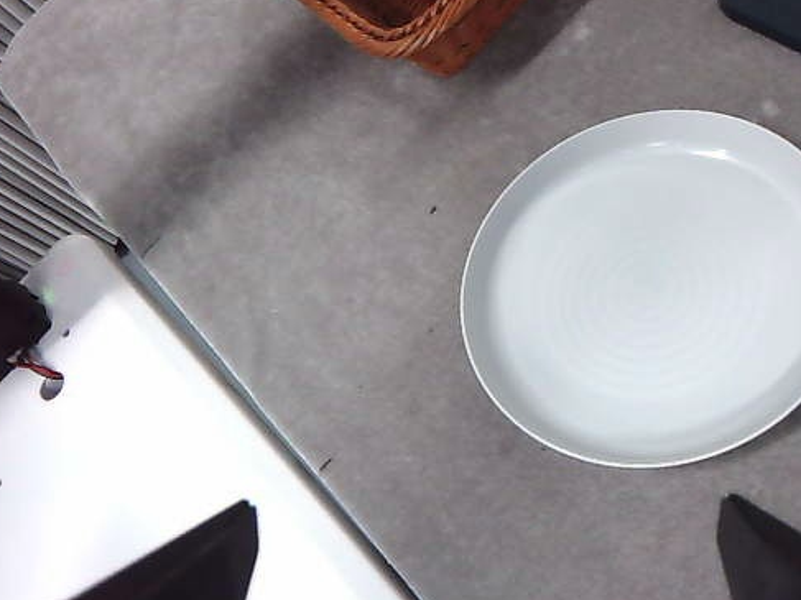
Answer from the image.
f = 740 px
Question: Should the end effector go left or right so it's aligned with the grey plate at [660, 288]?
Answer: right

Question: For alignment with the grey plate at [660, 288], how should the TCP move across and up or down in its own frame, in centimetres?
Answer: Move 8.4cm to the right and 3.5cm down.

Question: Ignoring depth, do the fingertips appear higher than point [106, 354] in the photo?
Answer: No.

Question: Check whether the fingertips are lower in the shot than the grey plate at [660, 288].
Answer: Yes.

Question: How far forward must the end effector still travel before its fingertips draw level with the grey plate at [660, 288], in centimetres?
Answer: That'd be 24.5cm.

